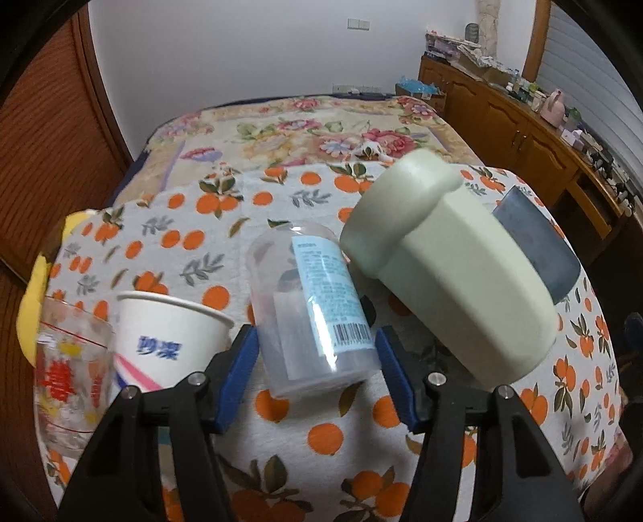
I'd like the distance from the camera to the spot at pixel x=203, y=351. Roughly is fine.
10 cm
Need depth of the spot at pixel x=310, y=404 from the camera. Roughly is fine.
13 cm
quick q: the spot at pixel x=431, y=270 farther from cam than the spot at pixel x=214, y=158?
No
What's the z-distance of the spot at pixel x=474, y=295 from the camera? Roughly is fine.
10 cm
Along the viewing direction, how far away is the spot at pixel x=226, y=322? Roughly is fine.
11 cm
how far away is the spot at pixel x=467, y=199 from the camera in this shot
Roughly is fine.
11 cm
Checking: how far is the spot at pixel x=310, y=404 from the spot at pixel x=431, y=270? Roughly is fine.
10 cm
